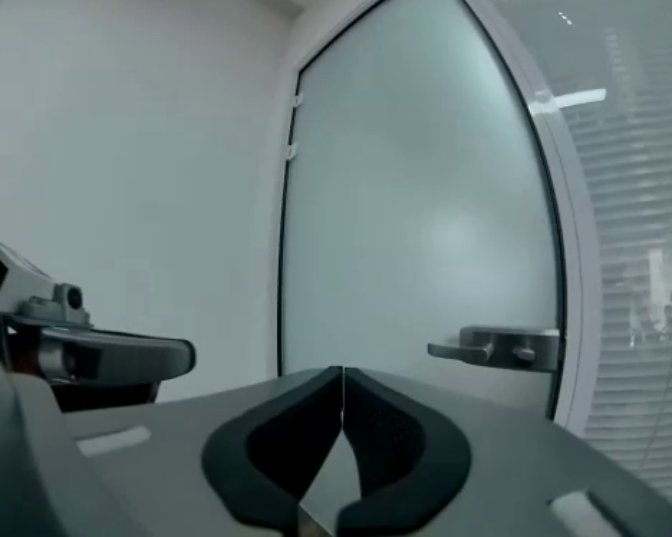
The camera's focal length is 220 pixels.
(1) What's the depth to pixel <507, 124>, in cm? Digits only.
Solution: 27.5
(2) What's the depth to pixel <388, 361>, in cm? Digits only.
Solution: 45.6
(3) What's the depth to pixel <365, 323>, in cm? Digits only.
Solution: 51.5
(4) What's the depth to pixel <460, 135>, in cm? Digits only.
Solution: 34.7
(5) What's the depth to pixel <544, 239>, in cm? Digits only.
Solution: 24.4
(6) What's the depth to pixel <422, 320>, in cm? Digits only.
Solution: 40.0
